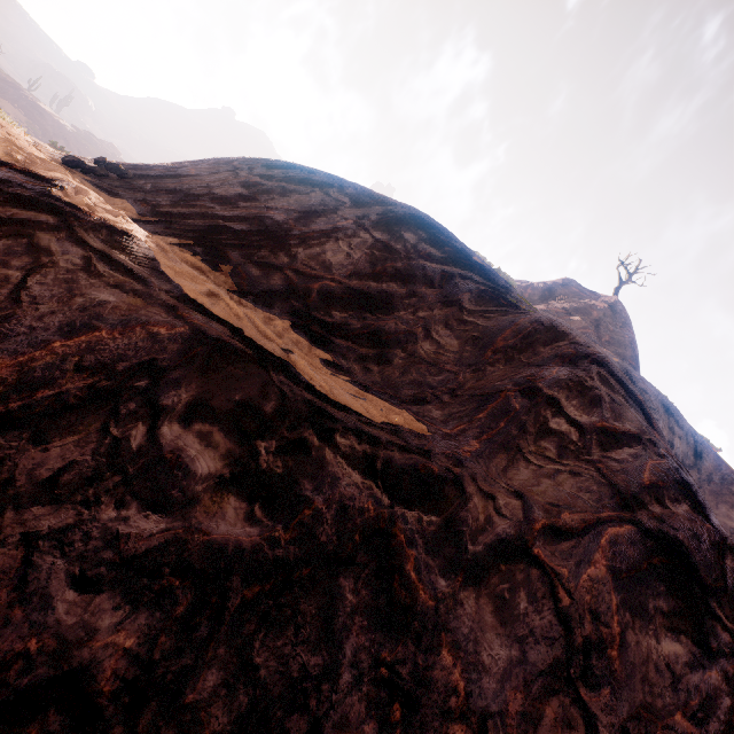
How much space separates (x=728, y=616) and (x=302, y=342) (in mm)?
2908

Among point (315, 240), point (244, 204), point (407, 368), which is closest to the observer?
point (407, 368)

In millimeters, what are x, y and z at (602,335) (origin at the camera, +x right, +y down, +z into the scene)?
(14519, -1943, 22609)

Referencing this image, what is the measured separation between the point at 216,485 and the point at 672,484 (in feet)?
8.59

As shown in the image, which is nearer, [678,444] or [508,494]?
[508,494]

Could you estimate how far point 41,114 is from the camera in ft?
197

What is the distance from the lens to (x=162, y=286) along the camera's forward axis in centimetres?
173

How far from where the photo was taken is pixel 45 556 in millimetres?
1104

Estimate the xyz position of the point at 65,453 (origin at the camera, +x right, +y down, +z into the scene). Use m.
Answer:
(-0.99, 0.29, 1.21)

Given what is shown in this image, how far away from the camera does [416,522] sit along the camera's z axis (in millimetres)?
1570

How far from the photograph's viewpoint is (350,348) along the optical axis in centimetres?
322

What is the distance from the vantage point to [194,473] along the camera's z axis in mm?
1329

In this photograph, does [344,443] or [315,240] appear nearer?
[344,443]

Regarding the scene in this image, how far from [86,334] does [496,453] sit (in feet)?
7.22

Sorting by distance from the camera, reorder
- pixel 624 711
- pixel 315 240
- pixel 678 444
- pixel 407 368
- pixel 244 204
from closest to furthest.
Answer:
1. pixel 624 711
2. pixel 407 368
3. pixel 315 240
4. pixel 244 204
5. pixel 678 444

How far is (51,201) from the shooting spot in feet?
5.63

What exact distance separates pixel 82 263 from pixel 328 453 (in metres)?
1.33

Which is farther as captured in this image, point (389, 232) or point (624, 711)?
point (389, 232)

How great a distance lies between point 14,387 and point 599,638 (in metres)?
2.40

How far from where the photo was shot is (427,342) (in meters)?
3.62

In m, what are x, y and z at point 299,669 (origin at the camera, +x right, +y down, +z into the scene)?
(-0.22, 0.99, 1.20)

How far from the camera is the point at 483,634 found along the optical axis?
4.65 feet

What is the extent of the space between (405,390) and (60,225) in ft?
7.52
